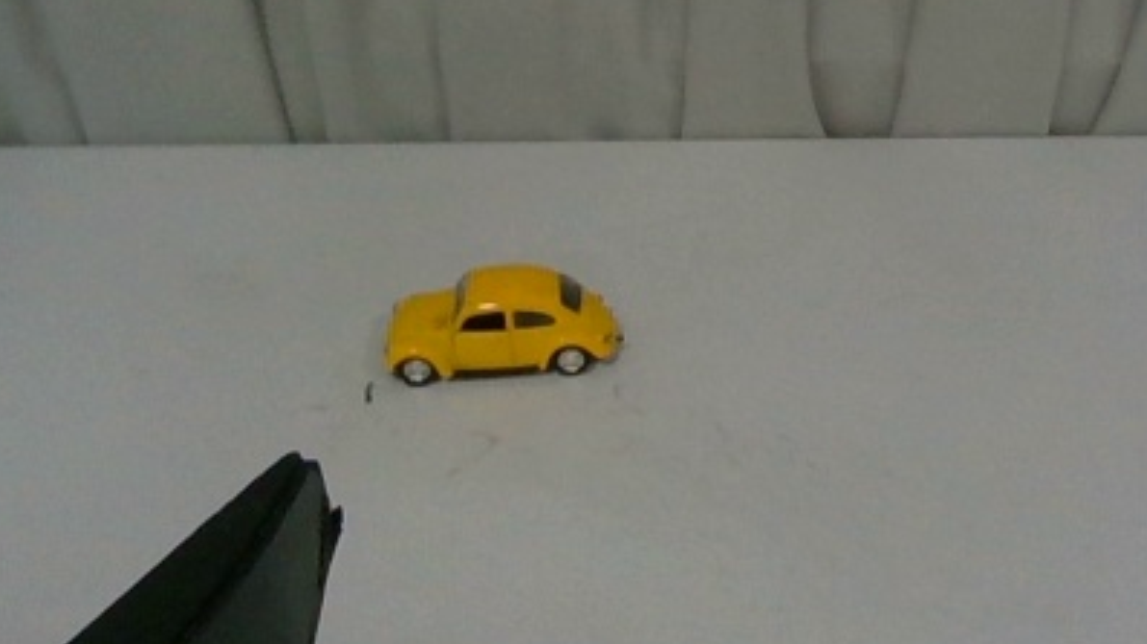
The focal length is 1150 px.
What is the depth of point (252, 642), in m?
0.084
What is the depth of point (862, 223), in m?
0.627
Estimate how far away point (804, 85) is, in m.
0.649
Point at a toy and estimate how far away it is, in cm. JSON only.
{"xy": [515, 319], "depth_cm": 48.3}
